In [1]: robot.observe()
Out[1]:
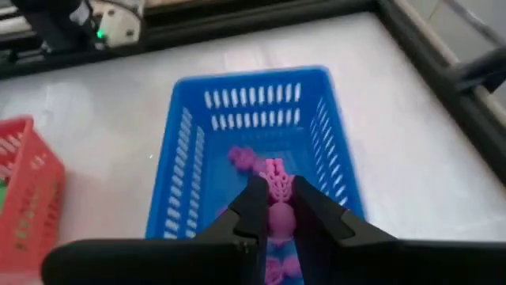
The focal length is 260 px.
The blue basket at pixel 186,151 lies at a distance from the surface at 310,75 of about 11.2 centimetres.
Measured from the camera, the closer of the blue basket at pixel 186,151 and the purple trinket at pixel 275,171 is the purple trinket.
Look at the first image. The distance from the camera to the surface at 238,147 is 23.2 centimetres.
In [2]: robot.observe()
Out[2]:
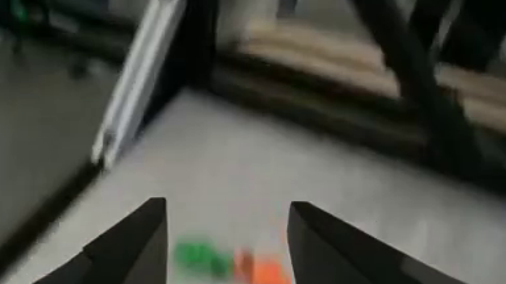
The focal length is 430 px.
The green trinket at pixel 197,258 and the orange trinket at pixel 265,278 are 3.9 centimetres apart.
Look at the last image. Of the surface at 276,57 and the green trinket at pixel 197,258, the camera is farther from the surface at 276,57.
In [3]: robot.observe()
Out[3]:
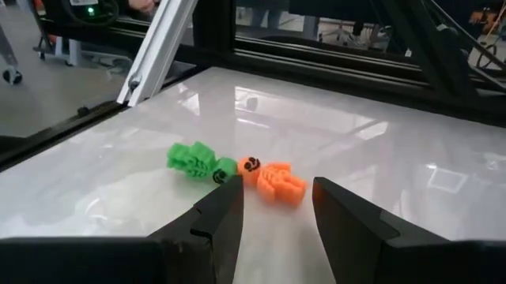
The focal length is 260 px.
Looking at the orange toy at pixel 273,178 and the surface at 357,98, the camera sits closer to the orange toy at pixel 273,178.
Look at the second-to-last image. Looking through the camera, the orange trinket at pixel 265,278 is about 23.5 centimetres away.
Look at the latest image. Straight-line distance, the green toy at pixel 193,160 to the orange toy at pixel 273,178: 3.9 centimetres.
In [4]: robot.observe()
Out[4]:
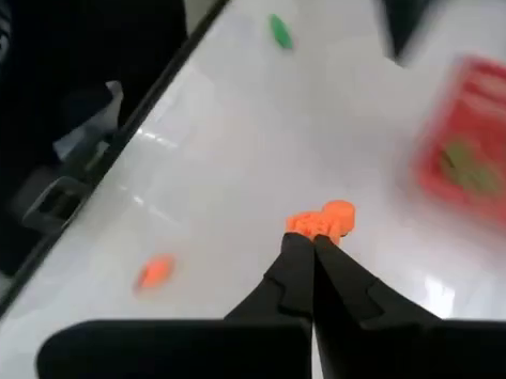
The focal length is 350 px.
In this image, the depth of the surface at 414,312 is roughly 5.9 centimetres.
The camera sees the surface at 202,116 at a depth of 36.7 centimetres.
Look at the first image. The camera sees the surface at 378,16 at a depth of 33.2 centimetres.
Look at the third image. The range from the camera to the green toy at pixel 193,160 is 12.4 centimetres.
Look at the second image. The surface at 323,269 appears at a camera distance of 8.7 centimetres.
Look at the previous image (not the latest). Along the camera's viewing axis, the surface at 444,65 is 19.2 centimetres out.
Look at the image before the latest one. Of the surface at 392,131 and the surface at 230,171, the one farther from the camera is the surface at 392,131.
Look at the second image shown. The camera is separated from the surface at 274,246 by 26.7 centimetres.
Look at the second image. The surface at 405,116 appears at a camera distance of 36.7 centimetres.
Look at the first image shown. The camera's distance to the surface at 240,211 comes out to 7.2 centimetres.
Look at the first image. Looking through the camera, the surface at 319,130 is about 21.2 centimetres away.
